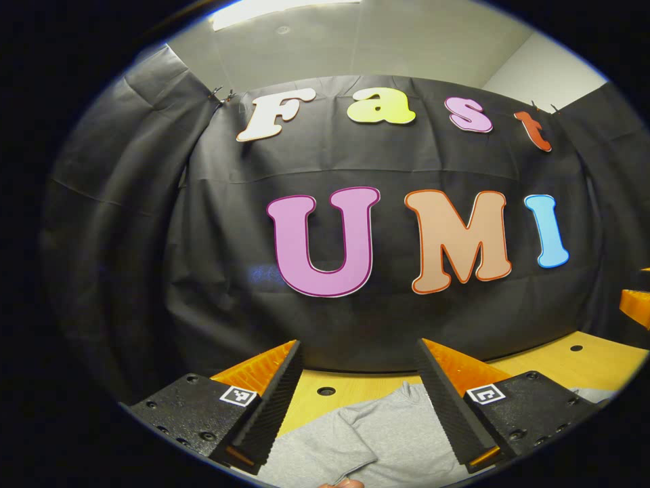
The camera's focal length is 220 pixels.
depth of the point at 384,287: 53.4 cm
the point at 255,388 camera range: 7.9 cm
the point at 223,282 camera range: 61.9 cm
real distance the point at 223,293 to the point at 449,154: 84.7 cm
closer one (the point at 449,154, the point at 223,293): the point at 449,154
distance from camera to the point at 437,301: 50.3 cm
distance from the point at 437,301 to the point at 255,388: 54.6 cm
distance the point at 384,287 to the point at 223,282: 48.1 cm
